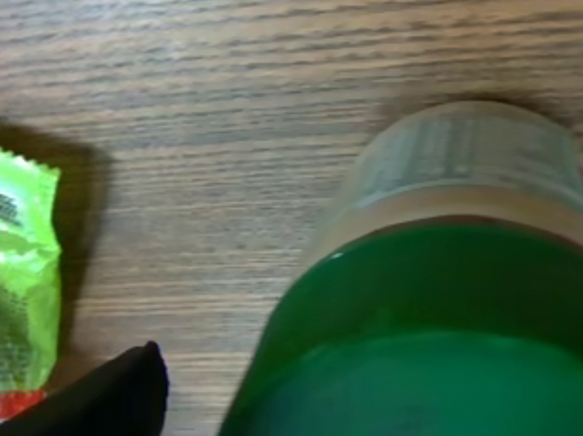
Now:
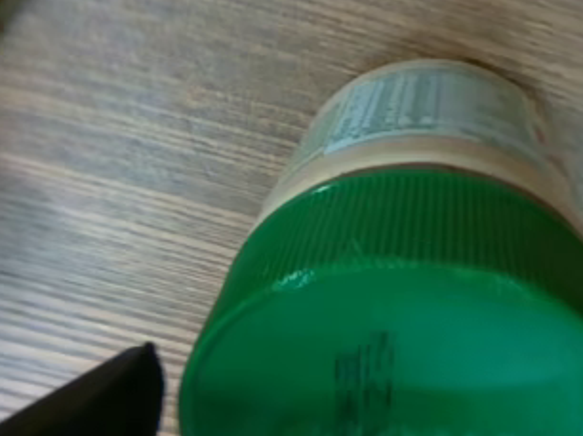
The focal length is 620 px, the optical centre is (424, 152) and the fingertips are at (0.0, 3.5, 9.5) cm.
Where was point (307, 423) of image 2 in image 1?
out of view
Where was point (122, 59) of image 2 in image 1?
[190, 247]
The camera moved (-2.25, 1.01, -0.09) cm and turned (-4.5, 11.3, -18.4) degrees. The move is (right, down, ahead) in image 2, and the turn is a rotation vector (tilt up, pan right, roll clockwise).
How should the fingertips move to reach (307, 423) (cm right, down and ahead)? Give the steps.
Match in image 1: out of view, so can't triangulate
Depth: about 8.4 cm
Right of the camera = (x - centre x) * depth / focal length = (307 - 424) * 8.4 / 620 = -1.6 cm
Down from the camera = (y - centre y) * depth / focal length = (423 - 152) * 8.4 / 620 = 3.7 cm
From the fingertips = (right, down, depth) - fingertips = (-1.6, 3.7, 8.4) - (0.0, 3.5, 9.5) = (-1.6, 0.2, -1.1) cm
Would the fingertips close on that exact spot? yes
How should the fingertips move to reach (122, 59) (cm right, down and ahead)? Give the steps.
Match in image 1: (190, 247)
Lens distortion: small
Corrected for the turn = (190, 247) rotated by (4.5, -11.3, 18.4) degrees = (28, 99)
Parallax in x = 28 - 122 = -94 px
Pixels from centre = 28 - 424 = -396 px
Depth = (focal length * move right - pixels from centre * move ahead) / parallax = (620 * (-2.25) - (-396) * (-0.09)) / (-94) = (-1395 - 35.64) / (-94) = -1430.64 / (-94) = 15.2 cm
Right of the camera = (x - centre x) * depth / focal length = (122 - 424) * 15.2 / 620 = -7.4 cm
Down from the camera = (y - centre y) * depth / focal length = (59 - 152) * 15.2 / 620 = -2.3 cm
From the fingertips = (right, down, depth) - fingertips = (-7.4, -2.3, 15.2) - (0.0, 3.5, 9.5) = (-7.4, -5.8, 5.7) cm
Would the fingertips close on that exact spot? no
